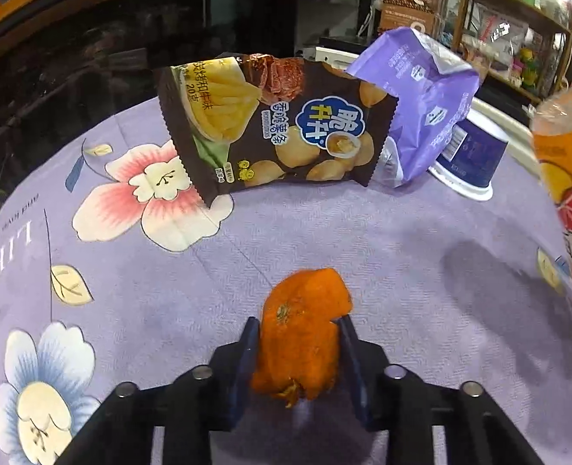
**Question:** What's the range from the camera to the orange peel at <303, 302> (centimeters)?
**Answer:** It's 11 cm away.

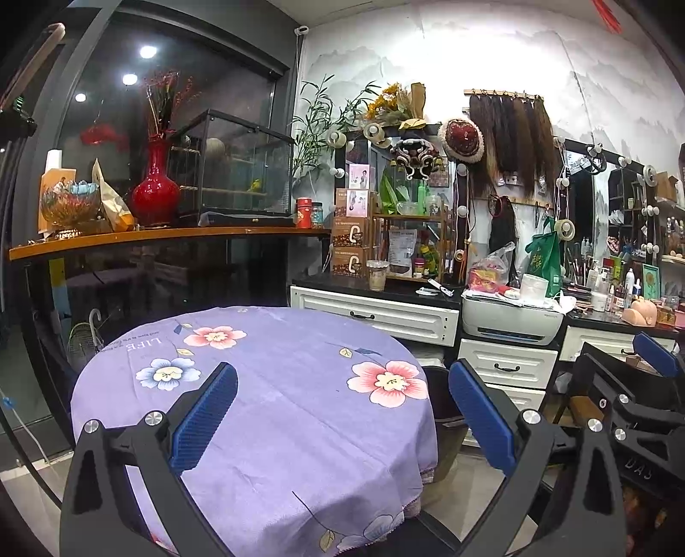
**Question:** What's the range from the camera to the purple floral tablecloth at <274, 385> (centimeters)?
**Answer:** It's 43 cm away.

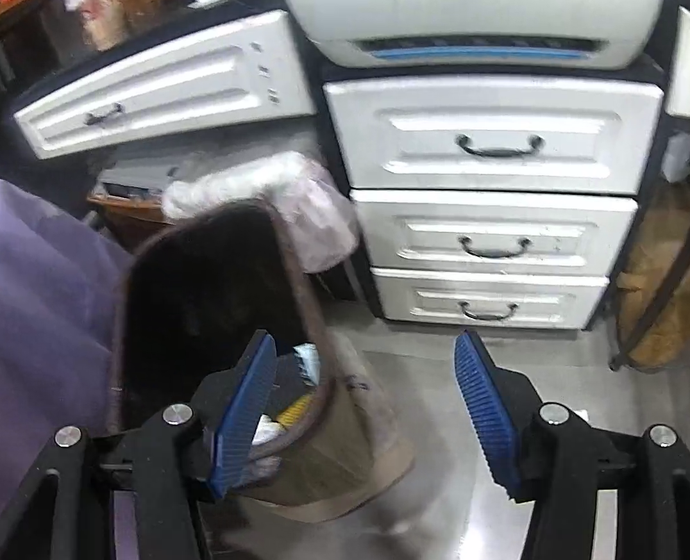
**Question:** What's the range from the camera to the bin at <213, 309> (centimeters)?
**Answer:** It's 54 cm away.

